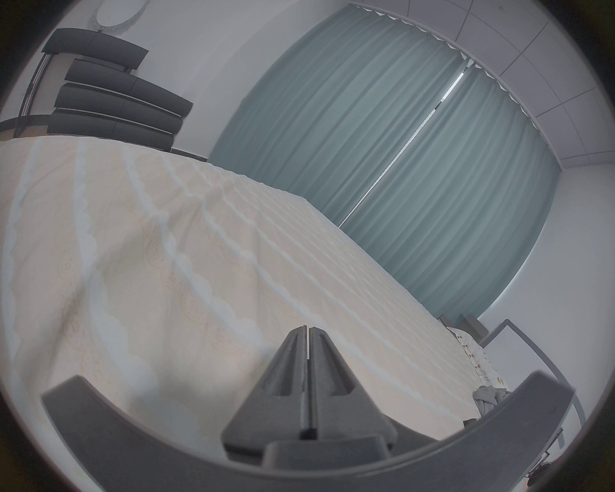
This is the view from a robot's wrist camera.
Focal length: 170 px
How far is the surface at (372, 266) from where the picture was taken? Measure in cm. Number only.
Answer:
75.4
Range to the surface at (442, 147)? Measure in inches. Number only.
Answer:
39.3
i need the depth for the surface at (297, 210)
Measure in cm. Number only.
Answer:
61.9
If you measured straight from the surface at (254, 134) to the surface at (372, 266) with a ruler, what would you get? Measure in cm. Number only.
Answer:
162.1
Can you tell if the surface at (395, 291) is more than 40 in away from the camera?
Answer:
No.
